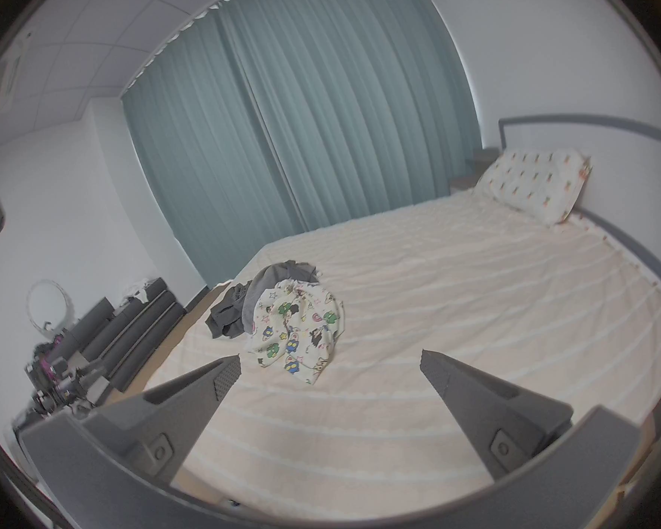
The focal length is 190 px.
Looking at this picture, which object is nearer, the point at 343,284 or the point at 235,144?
the point at 343,284

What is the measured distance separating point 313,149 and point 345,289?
1.225m

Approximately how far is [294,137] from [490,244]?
148.5 cm

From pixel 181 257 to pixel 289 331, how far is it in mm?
2252

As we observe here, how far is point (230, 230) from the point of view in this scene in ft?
6.043

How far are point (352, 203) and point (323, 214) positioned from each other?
0.271 metres

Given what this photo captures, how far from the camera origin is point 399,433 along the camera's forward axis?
262 mm

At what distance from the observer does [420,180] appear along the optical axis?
141.3 centimetres

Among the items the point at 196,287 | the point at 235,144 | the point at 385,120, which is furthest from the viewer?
the point at 196,287

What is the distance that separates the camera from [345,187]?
151.3 cm

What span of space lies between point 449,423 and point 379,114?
1.689 meters

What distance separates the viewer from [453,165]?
1361mm

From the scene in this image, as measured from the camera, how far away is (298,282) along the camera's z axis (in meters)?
0.697

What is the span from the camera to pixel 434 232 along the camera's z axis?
81.0 centimetres

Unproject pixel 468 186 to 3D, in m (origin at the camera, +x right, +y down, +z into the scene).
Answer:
(1.027, -0.571, 1.191)

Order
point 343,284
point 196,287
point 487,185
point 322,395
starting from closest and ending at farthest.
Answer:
point 322,395, point 343,284, point 487,185, point 196,287

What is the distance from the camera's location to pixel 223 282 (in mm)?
2262

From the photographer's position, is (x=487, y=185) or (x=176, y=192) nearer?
(x=487, y=185)

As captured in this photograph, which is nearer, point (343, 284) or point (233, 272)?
point (343, 284)

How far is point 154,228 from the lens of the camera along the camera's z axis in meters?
1.679

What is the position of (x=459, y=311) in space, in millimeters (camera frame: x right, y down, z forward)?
(322, 119, 425)

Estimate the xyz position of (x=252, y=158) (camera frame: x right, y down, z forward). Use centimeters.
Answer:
(-66.4, -90.3, 145.2)

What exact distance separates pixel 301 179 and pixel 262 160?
0.376 m
